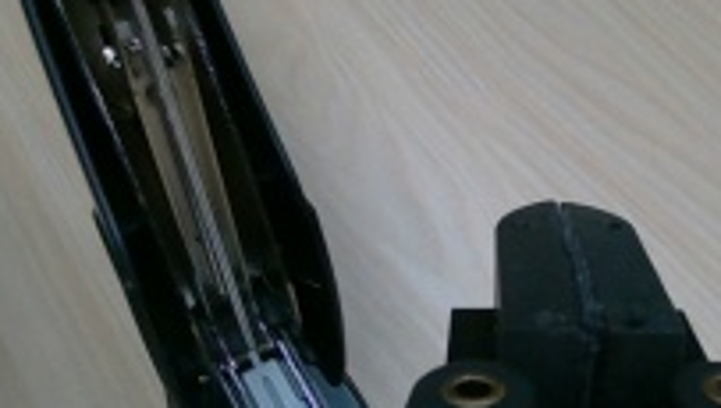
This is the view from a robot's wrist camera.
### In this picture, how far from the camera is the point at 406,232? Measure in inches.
approx. 11.2 in

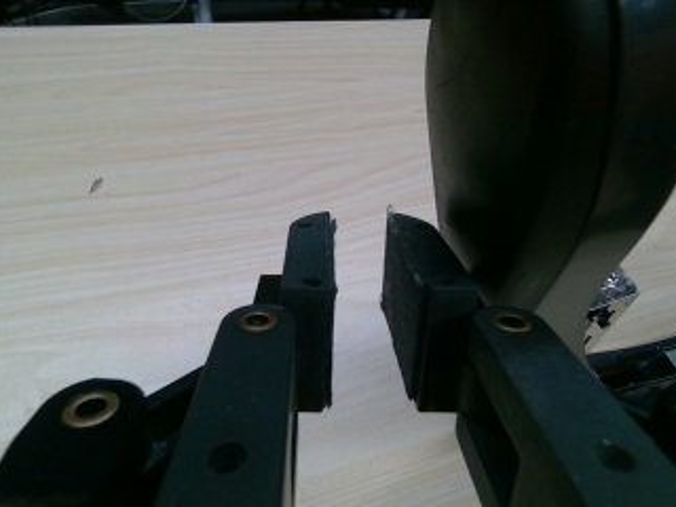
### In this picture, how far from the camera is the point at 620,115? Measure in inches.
approx. 2.6 in

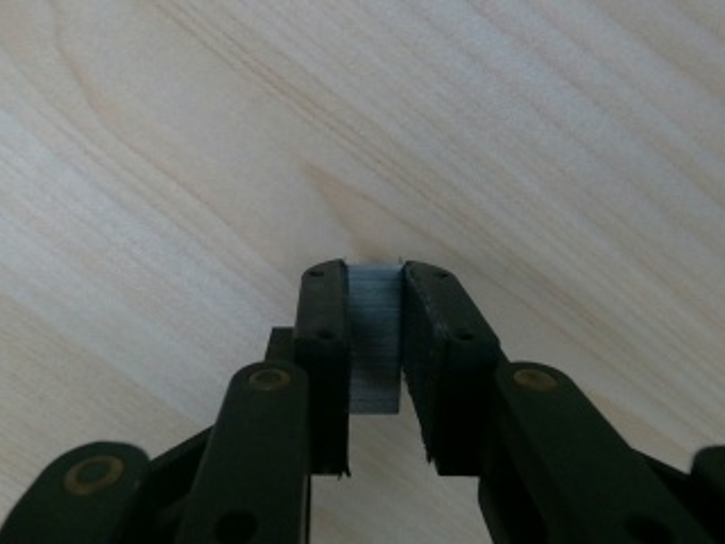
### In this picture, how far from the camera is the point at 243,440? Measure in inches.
approx. 2.3 in

